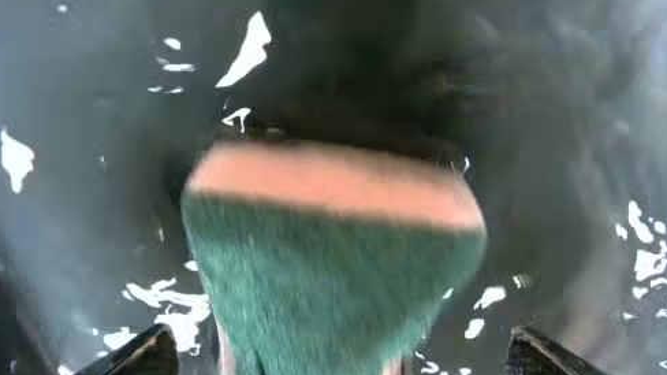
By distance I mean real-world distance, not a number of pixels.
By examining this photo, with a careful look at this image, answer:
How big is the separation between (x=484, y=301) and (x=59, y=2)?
11.7cm

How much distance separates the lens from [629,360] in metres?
0.122

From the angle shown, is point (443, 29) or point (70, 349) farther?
point (70, 349)

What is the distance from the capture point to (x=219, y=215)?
7.2 centimetres

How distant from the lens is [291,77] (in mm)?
92

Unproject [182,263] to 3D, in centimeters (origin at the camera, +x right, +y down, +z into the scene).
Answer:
(-3.7, 1.9, 10.9)

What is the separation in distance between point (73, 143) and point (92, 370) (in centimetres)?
5.0

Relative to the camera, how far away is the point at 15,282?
109 mm

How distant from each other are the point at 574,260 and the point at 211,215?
89mm

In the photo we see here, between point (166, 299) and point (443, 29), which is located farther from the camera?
point (166, 299)

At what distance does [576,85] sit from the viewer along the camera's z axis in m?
0.092

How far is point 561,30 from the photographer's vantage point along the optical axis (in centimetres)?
8.8

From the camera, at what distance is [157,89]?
0.093 metres

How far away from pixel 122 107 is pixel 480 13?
76 mm

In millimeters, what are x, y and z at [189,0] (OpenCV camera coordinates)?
(-28, -36, 86)

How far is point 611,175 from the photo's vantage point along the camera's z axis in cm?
10.0

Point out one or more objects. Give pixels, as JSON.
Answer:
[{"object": "green-and-pink sponge", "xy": [332, 257]}]
